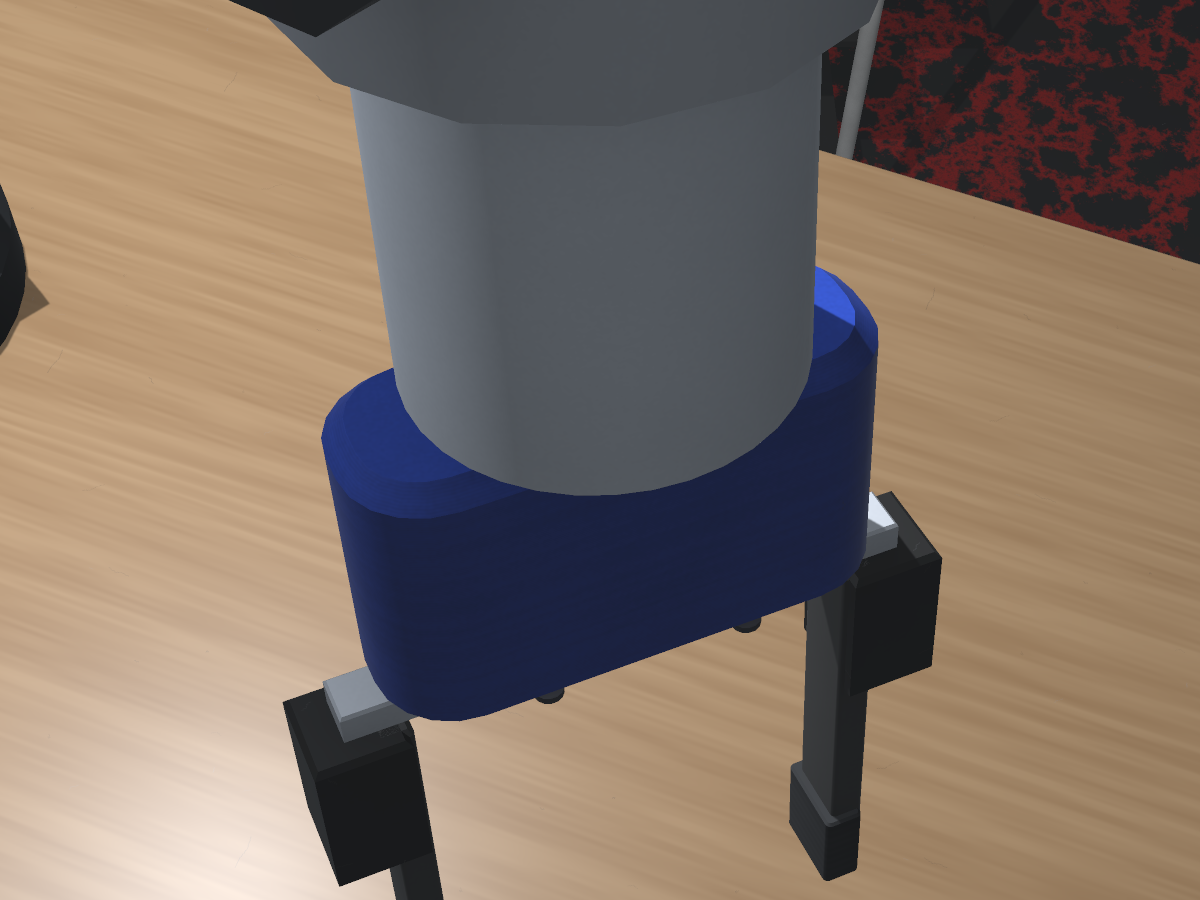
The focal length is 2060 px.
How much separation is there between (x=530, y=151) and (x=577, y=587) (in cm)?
8.6

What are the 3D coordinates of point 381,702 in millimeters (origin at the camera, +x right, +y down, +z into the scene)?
(-34, 39, 320)

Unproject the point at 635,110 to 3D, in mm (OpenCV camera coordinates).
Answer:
(4, -36, 221)

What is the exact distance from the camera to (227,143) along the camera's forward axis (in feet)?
2.77

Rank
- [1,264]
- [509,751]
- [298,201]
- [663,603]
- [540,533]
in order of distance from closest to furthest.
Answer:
[540,533]
[663,603]
[509,751]
[1,264]
[298,201]

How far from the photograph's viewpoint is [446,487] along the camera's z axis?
11.10 inches

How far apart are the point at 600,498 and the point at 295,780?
432mm

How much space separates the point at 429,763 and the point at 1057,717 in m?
0.22

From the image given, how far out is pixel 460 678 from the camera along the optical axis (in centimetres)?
30.5

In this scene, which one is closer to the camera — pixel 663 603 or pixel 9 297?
pixel 663 603

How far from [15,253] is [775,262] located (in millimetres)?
581

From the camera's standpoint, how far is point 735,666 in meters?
0.72

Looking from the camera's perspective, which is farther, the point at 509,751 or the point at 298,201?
the point at 298,201

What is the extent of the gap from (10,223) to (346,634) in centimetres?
20.8

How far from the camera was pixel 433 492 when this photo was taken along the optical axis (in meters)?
0.28

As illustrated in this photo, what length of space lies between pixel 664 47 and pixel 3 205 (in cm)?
61.4

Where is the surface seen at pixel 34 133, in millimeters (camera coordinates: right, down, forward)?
(-231, -130, 844)

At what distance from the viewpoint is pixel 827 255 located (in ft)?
2.70

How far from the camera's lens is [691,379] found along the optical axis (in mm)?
263

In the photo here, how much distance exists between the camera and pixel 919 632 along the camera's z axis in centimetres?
35.7

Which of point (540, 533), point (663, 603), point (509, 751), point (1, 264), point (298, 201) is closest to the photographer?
point (540, 533)

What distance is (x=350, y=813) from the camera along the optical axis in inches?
12.85

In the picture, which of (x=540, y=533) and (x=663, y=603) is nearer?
(x=540, y=533)
